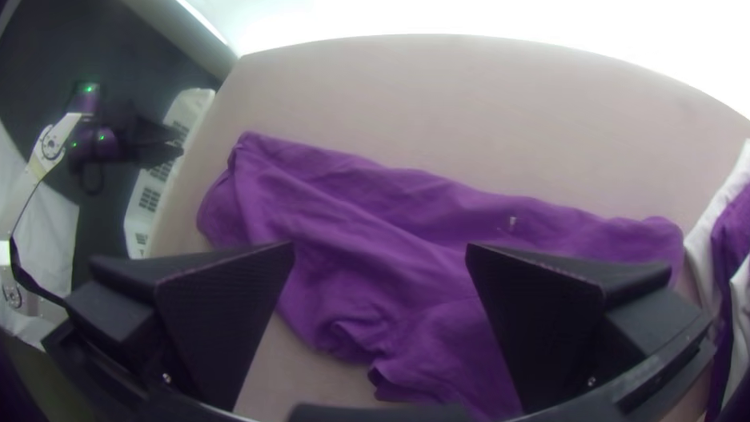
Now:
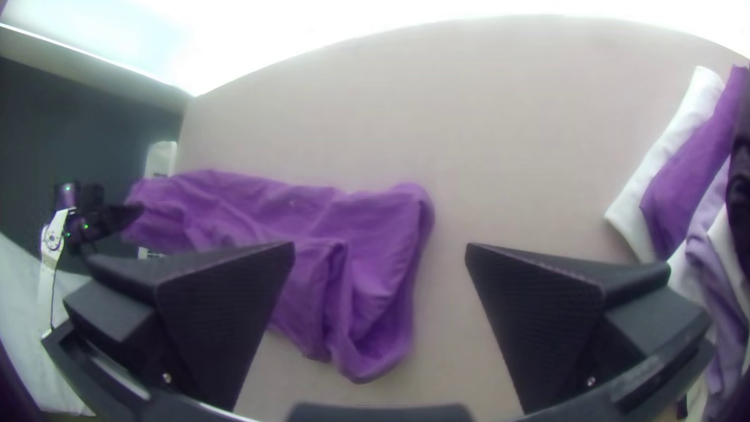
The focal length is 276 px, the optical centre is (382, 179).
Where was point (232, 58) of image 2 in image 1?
[303, 27]
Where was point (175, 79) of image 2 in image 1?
[230, 34]
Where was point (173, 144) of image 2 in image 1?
[210, 93]
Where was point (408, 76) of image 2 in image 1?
[526, 83]
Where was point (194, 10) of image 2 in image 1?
out of view
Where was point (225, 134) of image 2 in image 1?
[284, 92]
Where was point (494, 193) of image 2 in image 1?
[599, 209]
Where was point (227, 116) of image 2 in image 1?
[291, 76]
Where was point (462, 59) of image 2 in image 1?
[577, 84]
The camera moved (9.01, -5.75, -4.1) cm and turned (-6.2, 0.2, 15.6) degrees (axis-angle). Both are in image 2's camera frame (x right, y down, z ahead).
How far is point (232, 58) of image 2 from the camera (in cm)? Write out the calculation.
In image 1: (303, 27)
Lens distortion: too large to triangulate
Depth ~ 60.6 cm
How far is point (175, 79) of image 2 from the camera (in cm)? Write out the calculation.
In image 1: (230, 34)
Lens distortion: too large to triangulate
Depth ~ 72.8 cm
